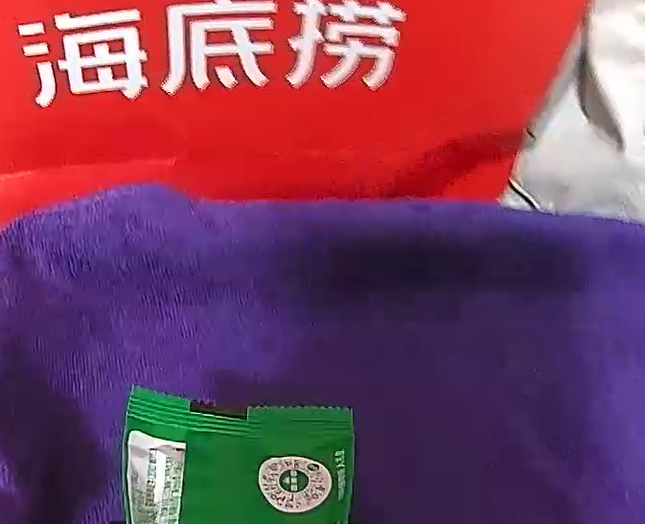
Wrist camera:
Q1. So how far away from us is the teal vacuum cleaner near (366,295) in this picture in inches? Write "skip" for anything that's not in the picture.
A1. skip

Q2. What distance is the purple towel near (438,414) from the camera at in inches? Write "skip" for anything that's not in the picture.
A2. 7.3 in

